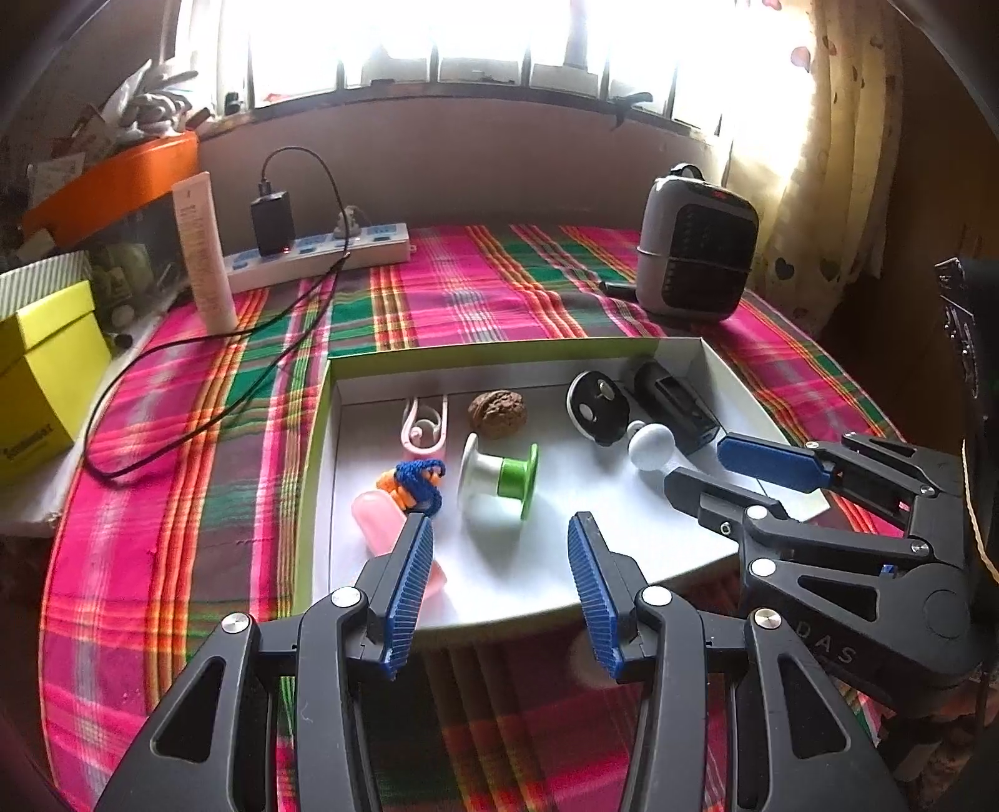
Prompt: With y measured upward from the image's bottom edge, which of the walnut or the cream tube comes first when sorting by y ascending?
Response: the walnut

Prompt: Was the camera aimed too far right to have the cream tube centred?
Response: yes

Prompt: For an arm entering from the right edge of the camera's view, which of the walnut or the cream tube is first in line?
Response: the walnut

